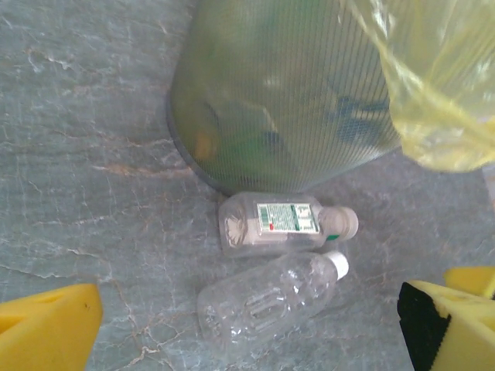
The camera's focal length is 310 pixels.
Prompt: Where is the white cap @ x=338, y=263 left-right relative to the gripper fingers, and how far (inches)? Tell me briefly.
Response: Looks like 4 in right.

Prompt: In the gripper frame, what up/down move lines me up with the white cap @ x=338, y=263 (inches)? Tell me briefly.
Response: Go 5 in down.

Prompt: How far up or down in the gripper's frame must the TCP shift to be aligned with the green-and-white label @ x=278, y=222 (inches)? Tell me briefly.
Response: The gripper should go 3 in down.

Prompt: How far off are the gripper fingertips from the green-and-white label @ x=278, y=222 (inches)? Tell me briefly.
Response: Approximately 8 in.

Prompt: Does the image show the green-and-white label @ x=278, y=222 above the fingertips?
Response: Yes.

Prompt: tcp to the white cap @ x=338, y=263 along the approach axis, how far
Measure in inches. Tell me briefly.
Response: 7 in from the fingertips.

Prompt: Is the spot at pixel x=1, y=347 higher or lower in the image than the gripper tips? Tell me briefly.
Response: In the image, the spot at pixel x=1, y=347 appears lower than the gripper tips.

